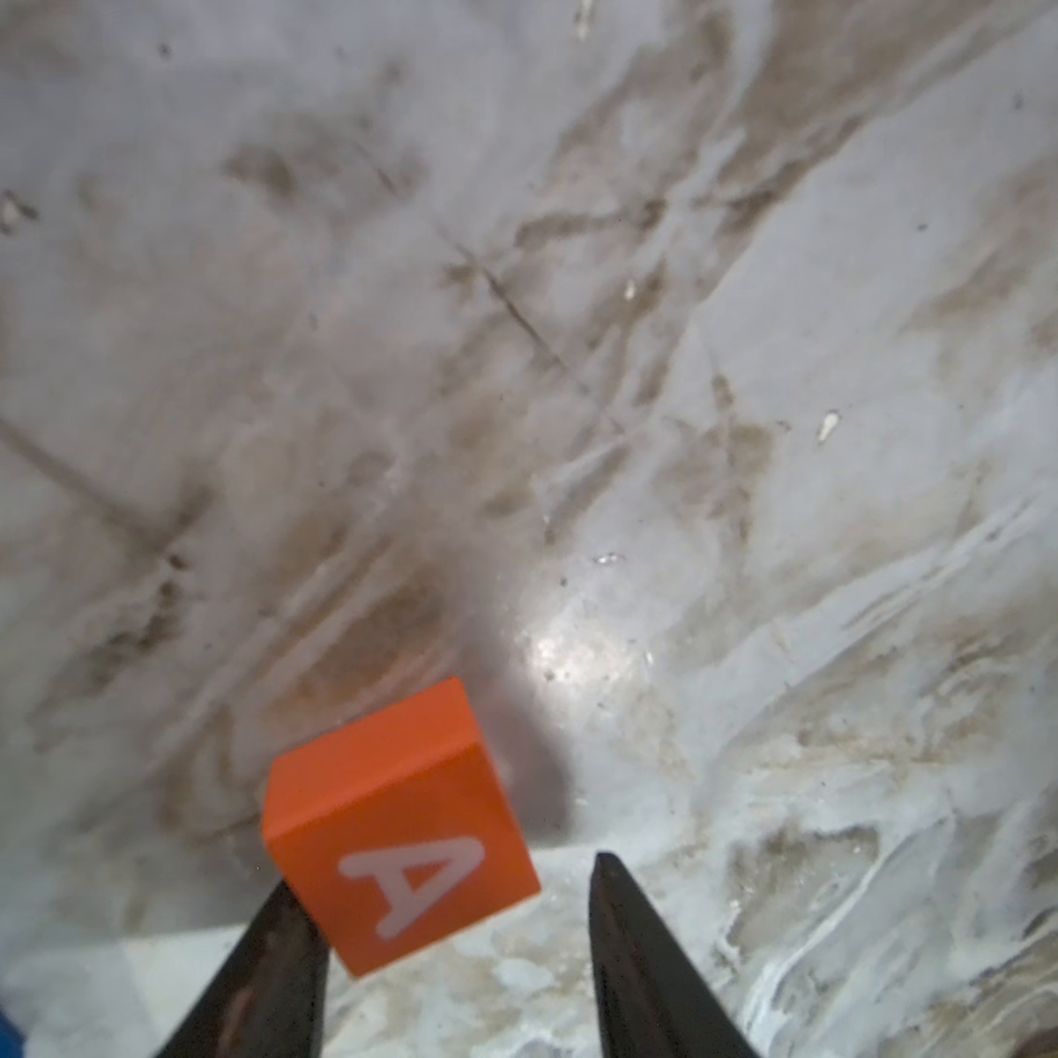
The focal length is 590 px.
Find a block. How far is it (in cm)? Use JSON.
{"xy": [392, 835], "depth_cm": 7.6}
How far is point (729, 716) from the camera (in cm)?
10.1
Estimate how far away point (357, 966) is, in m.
0.083
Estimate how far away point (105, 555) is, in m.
0.073
